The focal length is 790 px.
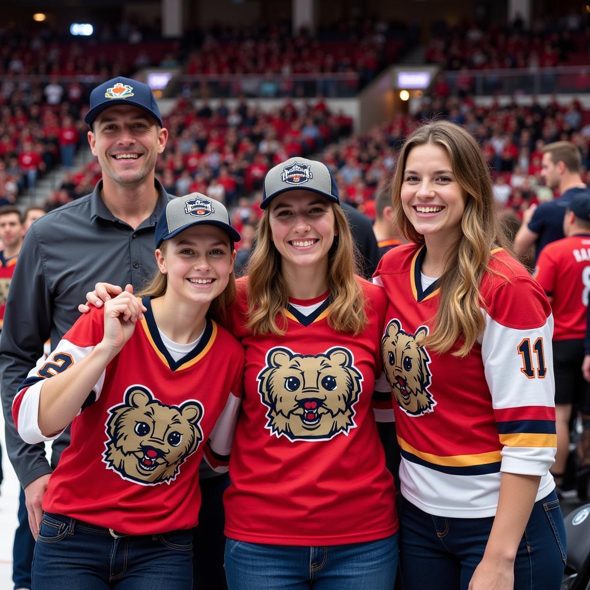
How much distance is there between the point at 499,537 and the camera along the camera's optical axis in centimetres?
195

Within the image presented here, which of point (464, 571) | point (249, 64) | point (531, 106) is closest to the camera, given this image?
point (464, 571)

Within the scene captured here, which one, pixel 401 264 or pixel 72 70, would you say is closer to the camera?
pixel 401 264

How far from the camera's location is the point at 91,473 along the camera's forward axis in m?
2.14

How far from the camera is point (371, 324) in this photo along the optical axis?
2258mm

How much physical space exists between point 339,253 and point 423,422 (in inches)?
21.4

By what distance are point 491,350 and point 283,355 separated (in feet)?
1.85

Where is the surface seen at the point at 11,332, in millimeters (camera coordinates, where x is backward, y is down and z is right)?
(-2566, 121, -922)

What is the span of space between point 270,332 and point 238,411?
0.85 feet

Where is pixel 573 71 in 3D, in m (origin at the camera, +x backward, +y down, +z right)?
(-18.06, -5.12, 6.37)

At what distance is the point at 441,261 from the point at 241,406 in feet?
2.34

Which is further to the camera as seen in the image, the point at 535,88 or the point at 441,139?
the point at 535,88

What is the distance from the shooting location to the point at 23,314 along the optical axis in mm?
2570

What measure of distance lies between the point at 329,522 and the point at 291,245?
771 millimetres

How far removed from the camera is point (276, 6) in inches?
1213

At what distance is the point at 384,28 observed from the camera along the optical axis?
2588 centimetres

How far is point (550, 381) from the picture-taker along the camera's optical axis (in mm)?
2006

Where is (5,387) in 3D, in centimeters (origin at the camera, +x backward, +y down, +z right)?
(-252, 29, -92)

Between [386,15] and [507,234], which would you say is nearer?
[507,234]

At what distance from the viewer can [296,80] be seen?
20844 mm

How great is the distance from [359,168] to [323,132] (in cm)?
324

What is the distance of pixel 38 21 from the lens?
108 feet

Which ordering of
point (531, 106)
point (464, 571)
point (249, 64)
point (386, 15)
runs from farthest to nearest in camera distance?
point (386, 15), point (249, 64), point (531, 106), point (464, 571)
